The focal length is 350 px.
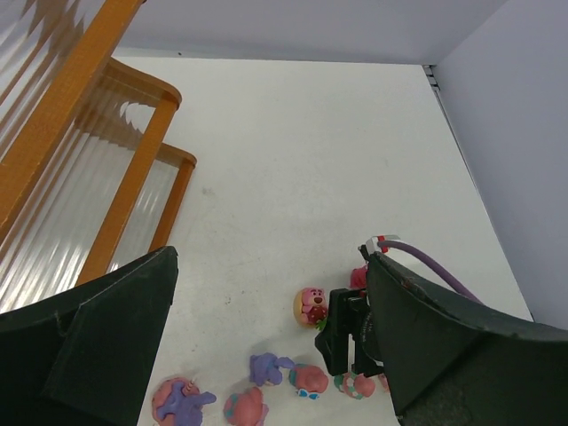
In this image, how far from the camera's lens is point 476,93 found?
0.85 metres

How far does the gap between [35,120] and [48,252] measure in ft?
0.91

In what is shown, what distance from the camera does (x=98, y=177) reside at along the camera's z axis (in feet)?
1.67

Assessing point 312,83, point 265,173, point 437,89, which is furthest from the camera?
point 437,89

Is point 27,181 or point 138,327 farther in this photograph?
point 27,181

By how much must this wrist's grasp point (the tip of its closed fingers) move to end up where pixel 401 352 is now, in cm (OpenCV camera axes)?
(4.1, 2.3, -4.6)

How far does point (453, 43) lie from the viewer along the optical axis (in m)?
0.85

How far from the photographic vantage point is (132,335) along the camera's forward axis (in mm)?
107

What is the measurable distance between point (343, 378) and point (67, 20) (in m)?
0.56

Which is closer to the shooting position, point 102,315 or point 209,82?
point 102,315

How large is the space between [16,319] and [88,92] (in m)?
0.24

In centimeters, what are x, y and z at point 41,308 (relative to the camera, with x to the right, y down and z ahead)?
(-5.8, 2.2, 8.3)

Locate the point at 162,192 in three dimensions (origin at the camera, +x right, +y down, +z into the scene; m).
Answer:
(-0.184, -0.038, 0.537)

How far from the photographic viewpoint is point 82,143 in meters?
0.51

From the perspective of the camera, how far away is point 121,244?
1.614 feet

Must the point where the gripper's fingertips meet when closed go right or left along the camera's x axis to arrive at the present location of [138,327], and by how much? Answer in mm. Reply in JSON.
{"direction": "left", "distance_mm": 42}

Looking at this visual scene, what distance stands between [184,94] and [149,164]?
27.7cm

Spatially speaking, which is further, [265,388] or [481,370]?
[265,388]

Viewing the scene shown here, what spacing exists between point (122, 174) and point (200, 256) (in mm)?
170

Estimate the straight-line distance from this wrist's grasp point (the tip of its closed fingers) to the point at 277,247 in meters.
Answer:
0.43

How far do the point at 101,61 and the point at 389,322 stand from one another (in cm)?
28.0

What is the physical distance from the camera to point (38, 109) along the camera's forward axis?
0.794 feet

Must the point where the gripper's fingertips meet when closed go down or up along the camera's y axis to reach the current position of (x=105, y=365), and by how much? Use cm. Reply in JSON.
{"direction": "down", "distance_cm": 2.2}

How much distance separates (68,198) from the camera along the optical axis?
0.48 metres

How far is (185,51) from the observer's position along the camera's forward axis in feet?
2.17

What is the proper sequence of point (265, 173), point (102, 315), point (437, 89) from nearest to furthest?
point (102, 315) < point (265, 173) < point (437, 89)

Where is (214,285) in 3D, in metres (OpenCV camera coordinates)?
(-0.102, 0.103, 0.523)
